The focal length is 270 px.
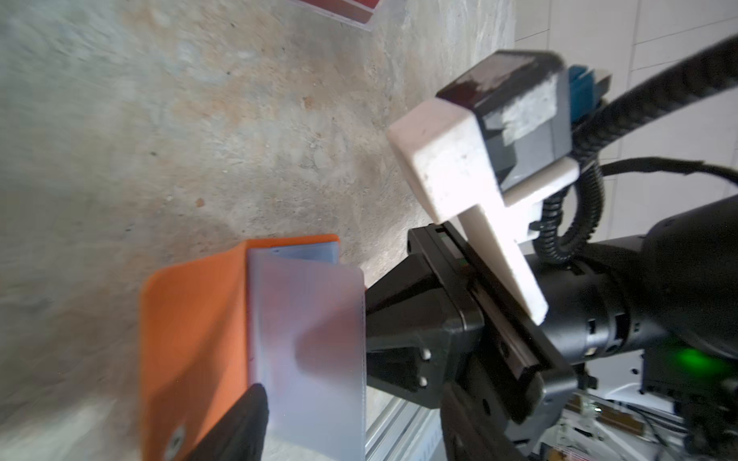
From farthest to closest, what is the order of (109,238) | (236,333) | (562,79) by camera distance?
(236,333), (109,238), (562,79)

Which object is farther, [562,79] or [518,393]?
[518,393]

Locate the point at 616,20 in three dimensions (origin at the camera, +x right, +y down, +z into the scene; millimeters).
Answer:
(437, -347, 525)

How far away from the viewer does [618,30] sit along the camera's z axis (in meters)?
0.53

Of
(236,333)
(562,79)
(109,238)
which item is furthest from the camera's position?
(236,333)

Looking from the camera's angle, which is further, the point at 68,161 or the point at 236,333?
the point at 236,333

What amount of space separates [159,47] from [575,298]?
0.679ft

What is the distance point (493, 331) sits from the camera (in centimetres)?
11.5

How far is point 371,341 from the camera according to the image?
12.0cm

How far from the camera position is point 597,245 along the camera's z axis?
0.475 ft

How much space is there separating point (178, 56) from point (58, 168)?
0.06m

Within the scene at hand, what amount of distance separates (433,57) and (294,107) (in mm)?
203

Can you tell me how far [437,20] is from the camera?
29.8 cm

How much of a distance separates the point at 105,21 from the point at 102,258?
0.08 metres

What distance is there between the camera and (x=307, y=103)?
16.8cm

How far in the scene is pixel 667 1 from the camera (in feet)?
1.61

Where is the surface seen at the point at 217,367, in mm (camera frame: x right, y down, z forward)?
(-65, 55, 109)

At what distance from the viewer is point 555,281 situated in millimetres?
131

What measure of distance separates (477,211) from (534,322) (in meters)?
0.05

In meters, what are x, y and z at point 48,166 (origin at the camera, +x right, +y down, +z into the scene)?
(-0.107, -0.020, 0.084)

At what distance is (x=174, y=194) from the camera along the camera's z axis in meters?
0.11

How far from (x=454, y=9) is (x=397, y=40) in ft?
0.46

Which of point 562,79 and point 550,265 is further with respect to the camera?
point 550,265
